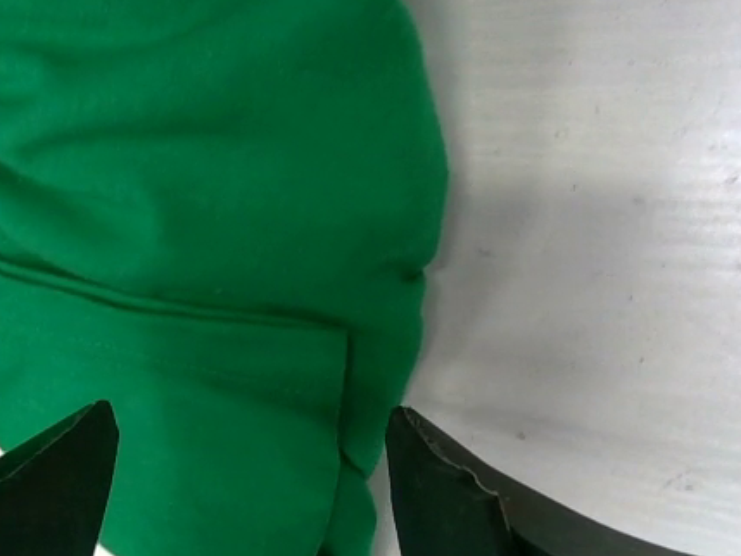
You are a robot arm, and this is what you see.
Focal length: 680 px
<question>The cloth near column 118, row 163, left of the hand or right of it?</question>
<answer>left</answer>
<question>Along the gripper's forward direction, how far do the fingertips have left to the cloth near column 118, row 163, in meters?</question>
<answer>0.018 meters</answer>
